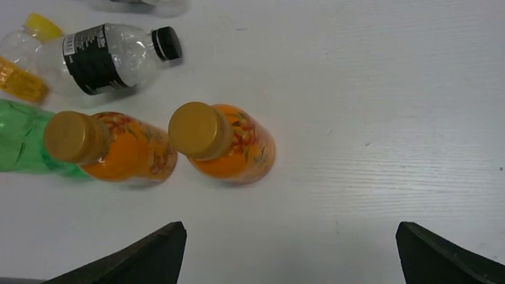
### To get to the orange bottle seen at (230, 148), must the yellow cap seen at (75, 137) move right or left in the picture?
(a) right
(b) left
a

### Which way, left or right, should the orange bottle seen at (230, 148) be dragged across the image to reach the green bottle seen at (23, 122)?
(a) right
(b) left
b

